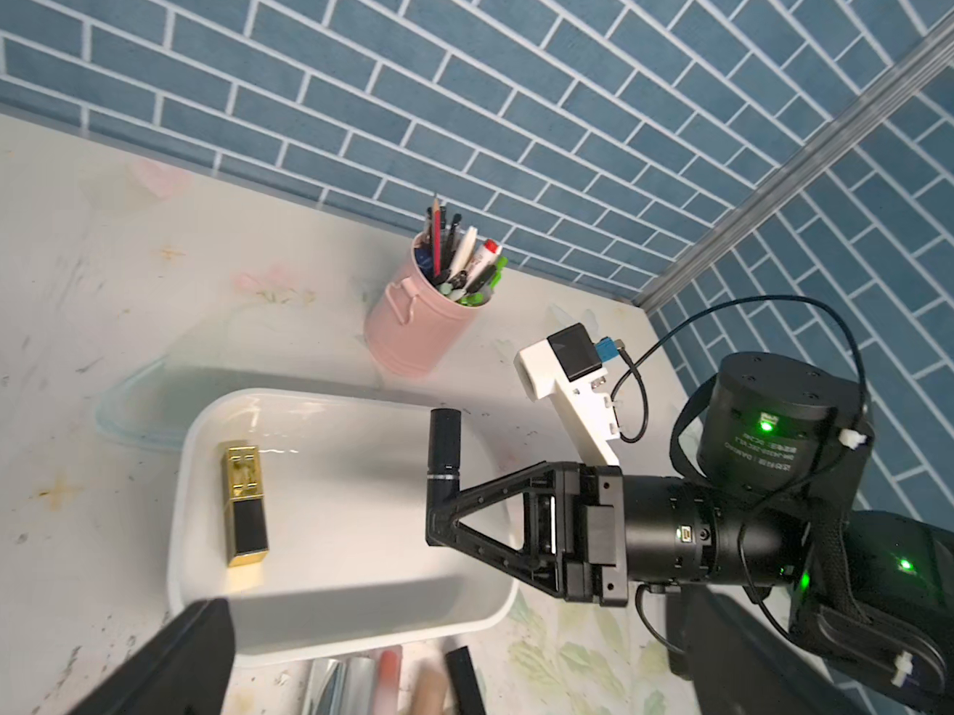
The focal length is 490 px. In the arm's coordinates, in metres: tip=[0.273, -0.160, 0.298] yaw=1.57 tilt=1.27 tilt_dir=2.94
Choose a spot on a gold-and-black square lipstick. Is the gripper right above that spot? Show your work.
Gold-and-black square lipstick: pixel (248, 543)
Going straight down, the gripper lands: below the picture
Offset right in the picture ≈ 0.002 m
Offset up in the picture ≈ 0.097 m
Picture right, in the arm's axes = (cos(yaw), sin(yaw)) = (cos(1.57), sin(1.57)) = (0.001, 1.000)
Picture up, in the arm's axes = (-sin(yaw), cos(yaw)) = (-1.000, 0.001)
Move = offset right × picture right + offset up × picture up = 0.002 × (0.001, 1.000) + 0.097 × (-1.000, 0.001) = (-0.097, 0.002) m
Target = tip + move = (0.273, -0.160) + (-0.097, 0.002) = (0.176, -0.158) m
Length of the move = √((-0.097)² + 0.002²) = 0.097 m
Lined up (within 0.02 m)? 0.097 ≥ 0.02, so no
